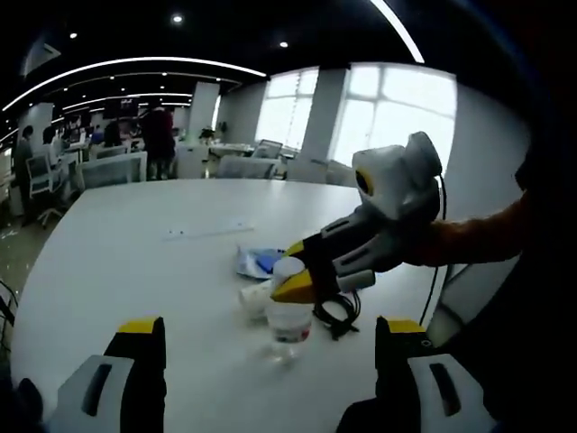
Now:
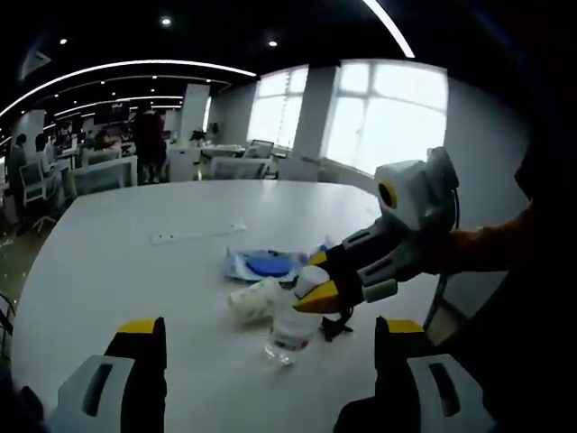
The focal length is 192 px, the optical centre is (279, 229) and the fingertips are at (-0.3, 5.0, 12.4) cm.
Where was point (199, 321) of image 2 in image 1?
[208, 318]
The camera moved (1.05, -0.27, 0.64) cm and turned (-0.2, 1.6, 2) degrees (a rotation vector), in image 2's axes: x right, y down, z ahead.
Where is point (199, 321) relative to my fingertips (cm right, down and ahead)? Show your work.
Match in image 1: (208, 318)
Lens distortion: too large to triangulate
Estimated depth ~ 29.5 cm
Right of the camera ~ -14.2 cm
Down from the camera ~ 16.6 cm
Offset = (right, down, depth) - fingertips = (-14.2, 16.6, 29.5) - (-0.3, 5.0, 12.4) = (-13.9, 11.6, 17.1) cm
Is that point where the fingertips would close? no
